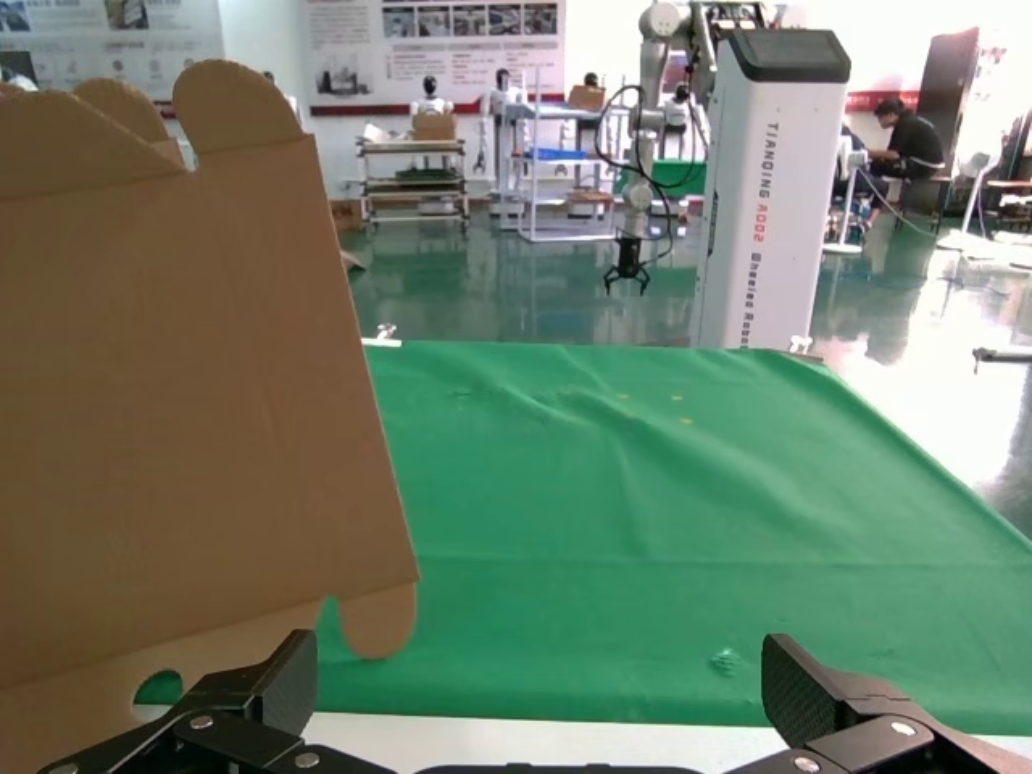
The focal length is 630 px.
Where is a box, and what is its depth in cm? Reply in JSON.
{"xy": [431, 128], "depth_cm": 474.9}
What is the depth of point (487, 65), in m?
5.144
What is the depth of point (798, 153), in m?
1.681
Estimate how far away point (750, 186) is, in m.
1.712
